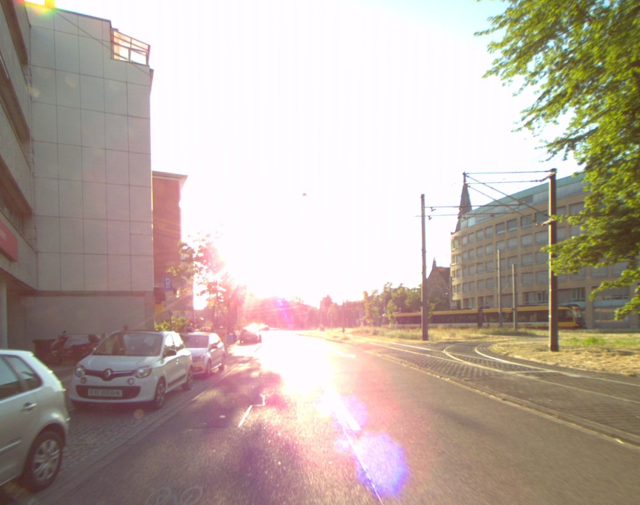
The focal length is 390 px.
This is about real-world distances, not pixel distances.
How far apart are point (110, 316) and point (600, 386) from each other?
2106 centimetres

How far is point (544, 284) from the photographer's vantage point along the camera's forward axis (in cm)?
7249

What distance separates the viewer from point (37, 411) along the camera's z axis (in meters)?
3.43

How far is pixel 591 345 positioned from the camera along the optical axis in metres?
17.5

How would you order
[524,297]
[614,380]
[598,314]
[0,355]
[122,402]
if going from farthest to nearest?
[524,297] > [598,314] > [0,355] > [614,380] > [122,402]

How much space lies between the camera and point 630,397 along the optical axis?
8021mm

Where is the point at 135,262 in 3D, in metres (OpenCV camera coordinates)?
(-10.39, 0.59, 21.38)

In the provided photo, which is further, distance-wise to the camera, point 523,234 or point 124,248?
point 523,234

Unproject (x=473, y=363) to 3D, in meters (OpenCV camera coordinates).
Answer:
(5.77, 4.24, 14.72)

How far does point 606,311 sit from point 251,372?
2776 inches

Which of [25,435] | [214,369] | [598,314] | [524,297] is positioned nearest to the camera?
[25,435]

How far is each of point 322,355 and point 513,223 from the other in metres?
70.9

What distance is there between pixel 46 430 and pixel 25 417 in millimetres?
359

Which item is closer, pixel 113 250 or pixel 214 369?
pixel 214 369

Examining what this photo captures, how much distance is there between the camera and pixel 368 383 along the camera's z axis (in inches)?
413

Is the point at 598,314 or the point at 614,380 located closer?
the point at 614,380

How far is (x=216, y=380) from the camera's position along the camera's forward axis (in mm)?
12088

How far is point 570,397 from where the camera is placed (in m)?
8.10

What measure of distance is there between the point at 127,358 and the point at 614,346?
749 inches

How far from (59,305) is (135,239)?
5.26 m

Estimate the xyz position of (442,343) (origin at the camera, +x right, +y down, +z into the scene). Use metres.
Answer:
(8.05, 6.19, 26.04)

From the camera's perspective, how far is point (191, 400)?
8.59 metres

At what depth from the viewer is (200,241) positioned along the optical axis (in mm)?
42068
